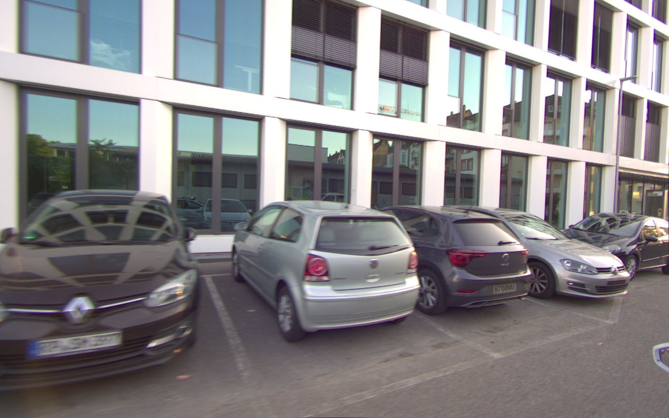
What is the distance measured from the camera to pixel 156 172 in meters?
7.57

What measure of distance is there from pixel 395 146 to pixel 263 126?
14.1 feet

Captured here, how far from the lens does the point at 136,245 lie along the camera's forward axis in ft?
11.4

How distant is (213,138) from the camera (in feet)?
27.5

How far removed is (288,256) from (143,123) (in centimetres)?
563

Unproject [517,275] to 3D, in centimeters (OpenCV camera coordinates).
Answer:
(256, 87, 486)

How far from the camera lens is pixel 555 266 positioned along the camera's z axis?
19.0 ft

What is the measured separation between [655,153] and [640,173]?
240 centimetres

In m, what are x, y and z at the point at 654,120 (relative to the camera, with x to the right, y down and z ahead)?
(17.15, -4.70, 18.50)

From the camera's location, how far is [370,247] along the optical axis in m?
3.67

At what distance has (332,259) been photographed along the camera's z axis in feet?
11.3

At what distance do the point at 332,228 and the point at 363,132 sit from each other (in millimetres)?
6349

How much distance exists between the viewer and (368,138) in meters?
10.1

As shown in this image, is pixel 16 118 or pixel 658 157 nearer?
pixel 16 118

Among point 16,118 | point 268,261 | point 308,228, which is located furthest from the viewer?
point 16,118

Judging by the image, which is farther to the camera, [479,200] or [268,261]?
[479,200]

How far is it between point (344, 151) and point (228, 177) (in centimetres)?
1656

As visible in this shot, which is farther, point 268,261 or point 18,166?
point 18,166

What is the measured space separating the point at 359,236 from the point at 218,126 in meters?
5.73

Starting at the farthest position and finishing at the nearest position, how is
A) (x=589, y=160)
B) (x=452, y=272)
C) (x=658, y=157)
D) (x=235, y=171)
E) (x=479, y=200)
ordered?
(x=235, y=171), (x=658, y=157), (x=589, y=160), (x=479, y=200), (x=452, y=272)

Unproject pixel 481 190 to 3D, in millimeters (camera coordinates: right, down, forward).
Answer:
(5219, -750, 12450)

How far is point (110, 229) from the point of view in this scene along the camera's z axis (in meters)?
5.17

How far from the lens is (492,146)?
40.9 feet
